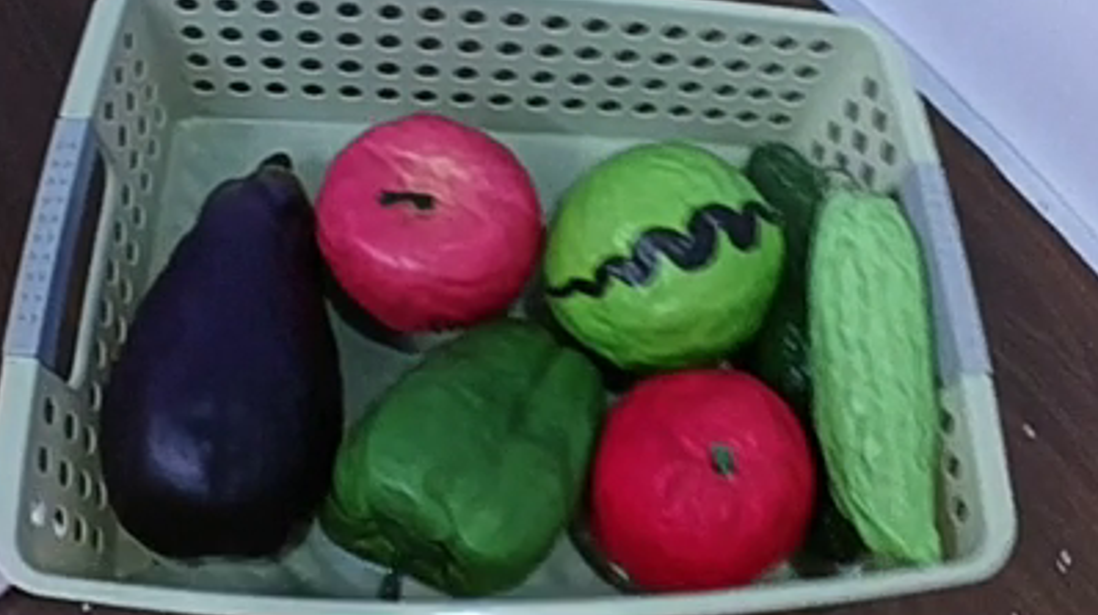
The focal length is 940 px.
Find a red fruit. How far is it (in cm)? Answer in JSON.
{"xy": [428, 216], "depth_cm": 29.0}
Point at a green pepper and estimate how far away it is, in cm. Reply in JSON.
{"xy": [470, 450], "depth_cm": 25.1}
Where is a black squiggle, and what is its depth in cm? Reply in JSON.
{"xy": [663, 252], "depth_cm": 28.2}
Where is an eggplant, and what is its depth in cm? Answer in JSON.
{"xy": [222, 368], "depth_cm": 24.9}
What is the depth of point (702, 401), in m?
0.272
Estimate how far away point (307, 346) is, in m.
0.269
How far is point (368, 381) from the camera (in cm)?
32.7
